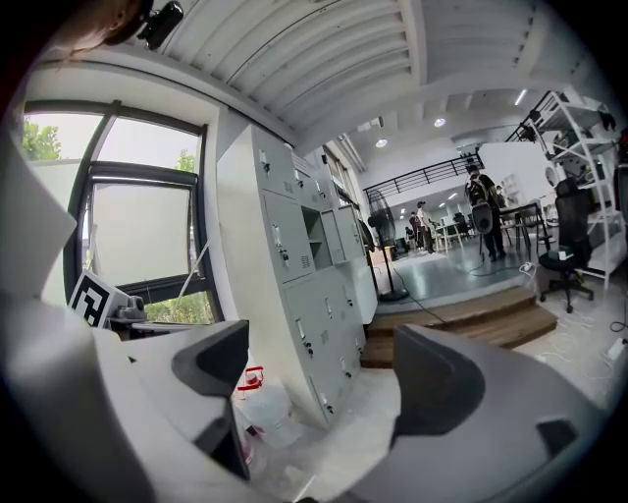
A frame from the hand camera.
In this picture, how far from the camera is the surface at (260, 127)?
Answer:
53.5 in
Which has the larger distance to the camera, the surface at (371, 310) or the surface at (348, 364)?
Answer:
the surface at (371, 310)
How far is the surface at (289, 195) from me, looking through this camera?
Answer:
32.3 in
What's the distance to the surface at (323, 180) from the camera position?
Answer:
52.9 in
